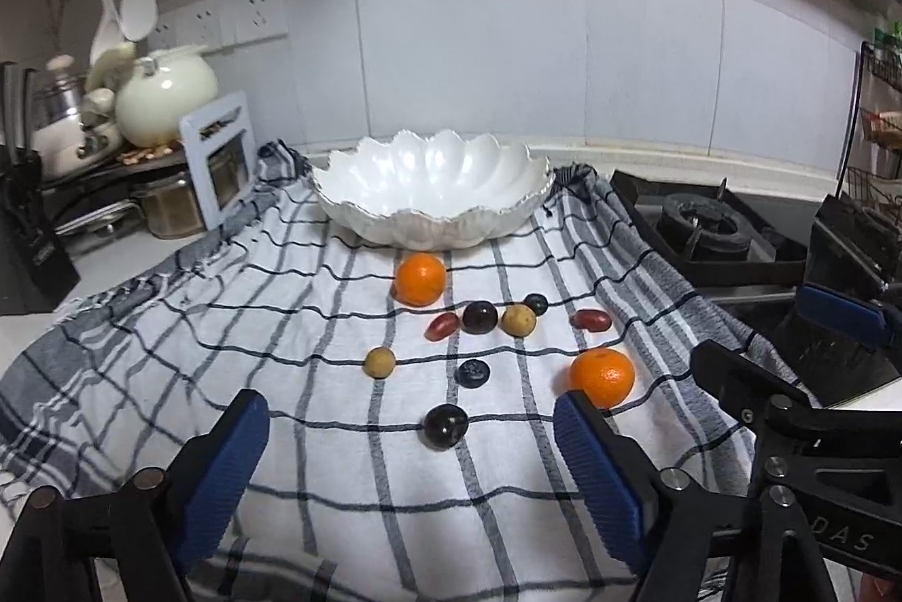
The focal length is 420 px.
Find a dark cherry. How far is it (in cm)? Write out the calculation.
Pixel: (447, 422)
Edge pixels: (429, 441), (461, 409)
Apparent size = √((461 − 429)² + (441 − 409)²) = 45 px
Real size ≈ 2.8 cm
Depth = focal length × real size / apparent size = 420 × 2.8 / 45 = 26.1 cm
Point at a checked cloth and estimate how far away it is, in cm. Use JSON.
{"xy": [356, 526], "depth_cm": 20.5}
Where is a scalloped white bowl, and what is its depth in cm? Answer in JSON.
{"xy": [443, 192], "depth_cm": 55.3}
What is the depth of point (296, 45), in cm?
53.4
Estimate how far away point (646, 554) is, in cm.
5.5
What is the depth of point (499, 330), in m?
0.334
